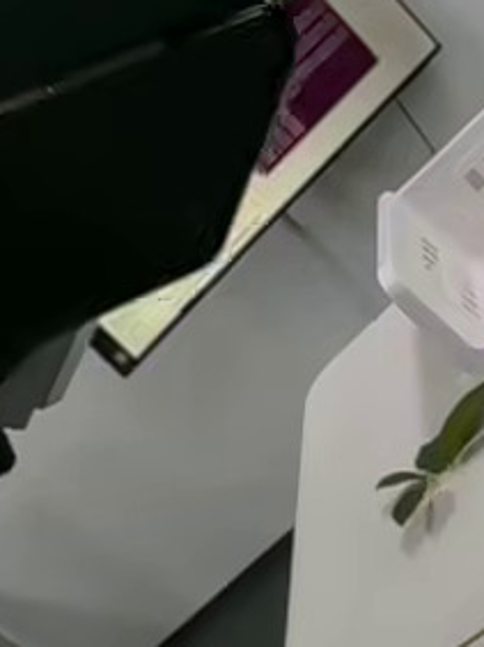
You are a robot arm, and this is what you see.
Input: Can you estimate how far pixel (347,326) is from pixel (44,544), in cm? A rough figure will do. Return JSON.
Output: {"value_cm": 118}
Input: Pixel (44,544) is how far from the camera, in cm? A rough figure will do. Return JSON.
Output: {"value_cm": 287}
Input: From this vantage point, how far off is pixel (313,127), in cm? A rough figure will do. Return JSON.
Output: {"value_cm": 221}
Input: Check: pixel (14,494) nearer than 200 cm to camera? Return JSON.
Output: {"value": false}
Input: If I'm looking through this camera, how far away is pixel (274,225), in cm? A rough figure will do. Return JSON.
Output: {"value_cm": 240}
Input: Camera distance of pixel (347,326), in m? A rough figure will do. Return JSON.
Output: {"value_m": 2.50}
